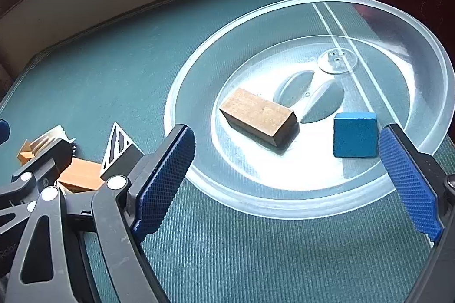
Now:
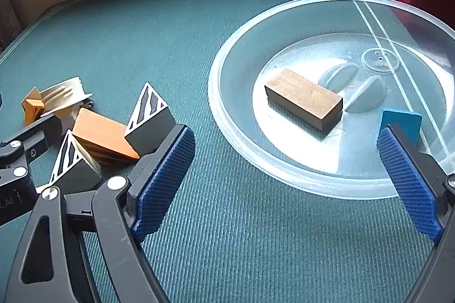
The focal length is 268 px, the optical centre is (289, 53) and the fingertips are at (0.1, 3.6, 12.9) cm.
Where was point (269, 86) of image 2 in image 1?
[223, 108]
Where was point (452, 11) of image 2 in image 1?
out of view
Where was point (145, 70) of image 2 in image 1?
[118, 107]
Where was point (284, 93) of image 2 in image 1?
[237, 114]
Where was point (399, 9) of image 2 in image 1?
[352, 3]
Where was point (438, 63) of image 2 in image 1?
[398, 53]
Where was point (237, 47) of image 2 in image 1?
[193, 72]
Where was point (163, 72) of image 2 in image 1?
[133, 107]
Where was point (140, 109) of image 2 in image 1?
[111, 149]
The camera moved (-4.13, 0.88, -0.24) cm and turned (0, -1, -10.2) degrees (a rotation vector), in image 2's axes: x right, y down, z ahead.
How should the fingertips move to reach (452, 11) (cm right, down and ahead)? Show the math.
In image 1: out of view, so can't triangulate
Estimated depth ≈ 27.6 cm
Right of the camera ≈ 19.6 cm
Down from the camera ≈ -5.1 cm
Offset = (right, down, depth) − fingertips = (19.6, -5.1, 27.6) − (0.1, 3.6, 12.9) = (19.5, -8.7, 14.7) cm
Would the fingertips close on that exact spot? no
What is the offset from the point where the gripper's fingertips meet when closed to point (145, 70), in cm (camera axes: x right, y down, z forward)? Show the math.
In image 1: (118, 107)
Lens distortion: too large to triangulate
Estimated depth ≈ 26.6 cm
Right of the camera ≈ -16.0 cm
Down from the camera ≈ 1.9 cm
Offset = (right, down, depth) − fingertips = (-16.0, 1.9, 26.6) − (0.1, 3.6, 12.9) = (-16.1, -1.7, 13.7) cm
Would the fingertips close on that exact spot? no
